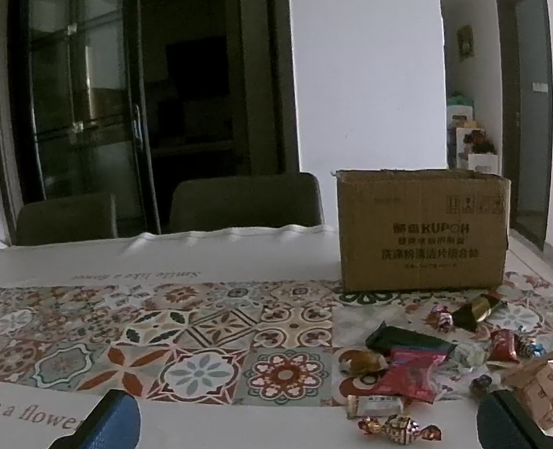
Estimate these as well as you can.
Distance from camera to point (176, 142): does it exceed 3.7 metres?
no
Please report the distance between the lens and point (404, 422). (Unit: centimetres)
Point (404, 422) sits about 27.2 centimetres away.
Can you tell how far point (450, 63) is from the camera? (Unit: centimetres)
426.5 centimetres or so.
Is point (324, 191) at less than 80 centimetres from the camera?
no
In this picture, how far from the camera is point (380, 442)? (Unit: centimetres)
About 27.9 centimetres.
